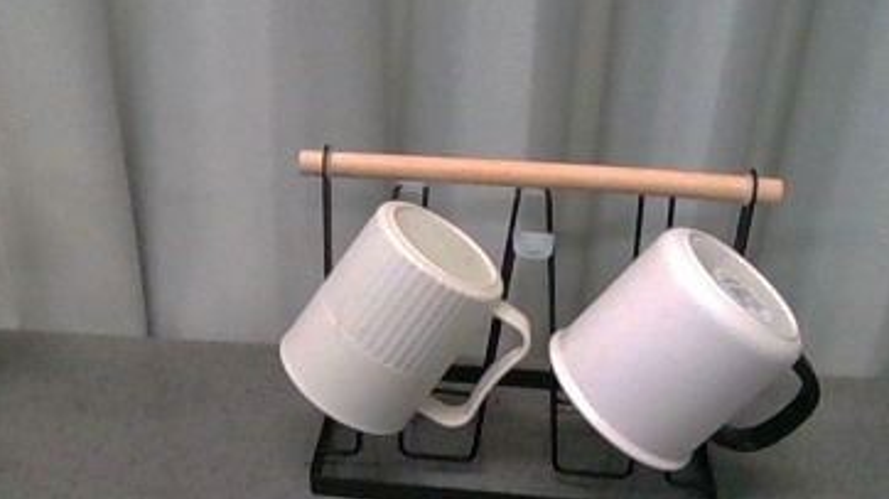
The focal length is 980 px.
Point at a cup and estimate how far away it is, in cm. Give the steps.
Location: (688, 342)
Endpoints: (610, 441), (774, 289)
Apparent span = sqrt((774 - 610)^2 + (441 - 289)^2) = 224 px
Real span: about 10.9 cm
Distance from the camera = focal length * real span / apparent span = 980 * 10.9 / 224 = 47.7 cm
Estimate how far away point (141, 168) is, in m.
0.657
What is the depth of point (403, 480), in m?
0.556
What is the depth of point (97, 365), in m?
0.668
